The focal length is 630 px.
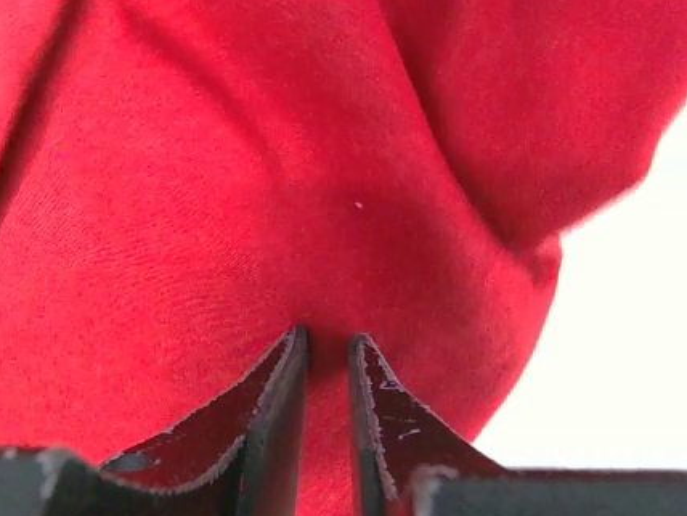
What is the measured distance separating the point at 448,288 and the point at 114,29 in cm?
9.3

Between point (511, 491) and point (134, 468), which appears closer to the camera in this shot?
point (511, 491)

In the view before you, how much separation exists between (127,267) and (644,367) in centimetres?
14.6

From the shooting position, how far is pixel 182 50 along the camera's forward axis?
0.129 m

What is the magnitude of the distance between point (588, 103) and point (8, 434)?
0.509ft

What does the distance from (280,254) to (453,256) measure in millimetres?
42

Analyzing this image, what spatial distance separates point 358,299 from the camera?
15.3 centimetres

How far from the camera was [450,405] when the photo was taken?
0.160 meters

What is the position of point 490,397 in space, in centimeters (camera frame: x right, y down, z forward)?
(3.8, 3.6, 16.3)

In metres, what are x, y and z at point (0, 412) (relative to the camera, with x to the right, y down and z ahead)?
(-0.077, 0.034, 0.140)

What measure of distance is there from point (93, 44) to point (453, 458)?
10.3 centimetres

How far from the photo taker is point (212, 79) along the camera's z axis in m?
0.132

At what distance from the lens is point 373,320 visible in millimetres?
155

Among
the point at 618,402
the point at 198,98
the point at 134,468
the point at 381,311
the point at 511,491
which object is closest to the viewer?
the point at 511,491

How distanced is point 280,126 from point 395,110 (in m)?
0.026

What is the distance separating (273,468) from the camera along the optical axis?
0.305 feet

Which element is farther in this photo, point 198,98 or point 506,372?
point 506,372

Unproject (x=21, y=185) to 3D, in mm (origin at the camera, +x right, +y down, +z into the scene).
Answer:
(-65, -15, 128)

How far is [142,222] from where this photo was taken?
0.450 ft

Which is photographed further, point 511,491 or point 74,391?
point 74,391

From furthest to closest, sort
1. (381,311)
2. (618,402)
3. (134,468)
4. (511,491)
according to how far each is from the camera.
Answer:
(618,402) → (381,311) → (134,468) → (511,491)

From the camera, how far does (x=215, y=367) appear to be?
15.1cm

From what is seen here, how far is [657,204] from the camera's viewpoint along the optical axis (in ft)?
0.526
